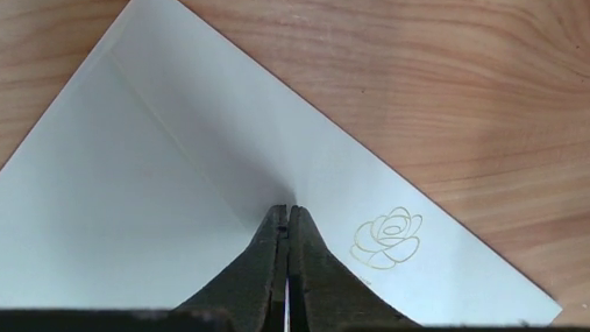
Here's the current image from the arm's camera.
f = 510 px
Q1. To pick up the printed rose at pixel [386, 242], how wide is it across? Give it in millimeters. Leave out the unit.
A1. 26

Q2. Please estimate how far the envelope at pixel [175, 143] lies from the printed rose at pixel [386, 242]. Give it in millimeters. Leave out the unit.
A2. 83

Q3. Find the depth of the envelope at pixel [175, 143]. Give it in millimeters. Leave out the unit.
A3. 130

